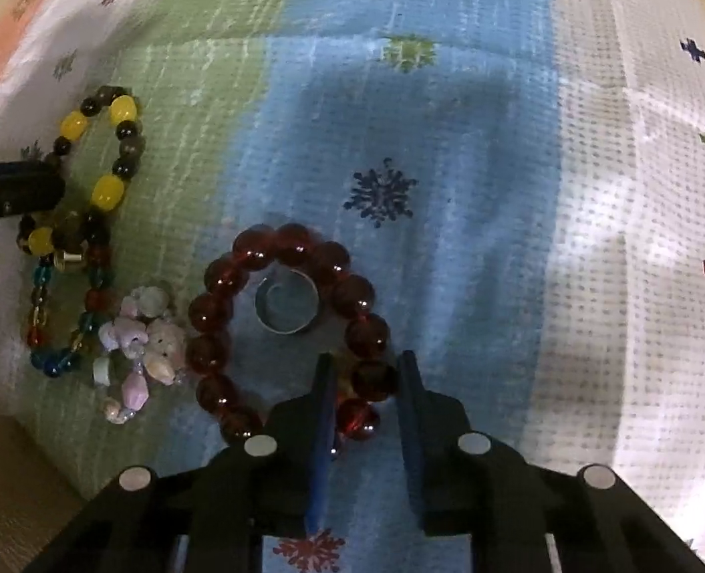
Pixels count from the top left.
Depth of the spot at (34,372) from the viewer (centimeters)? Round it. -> I'd estimate 14 centimeters.
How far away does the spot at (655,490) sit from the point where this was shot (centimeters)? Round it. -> Roughly 10 centimeters from the viewpoint.
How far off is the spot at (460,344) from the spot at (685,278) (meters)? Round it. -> My estimate is 0.09 meters.
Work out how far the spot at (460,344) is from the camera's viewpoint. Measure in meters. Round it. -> 0.12 meters or so.
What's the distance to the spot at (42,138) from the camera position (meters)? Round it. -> 0.16 meters, roughly.
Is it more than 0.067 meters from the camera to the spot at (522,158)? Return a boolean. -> True
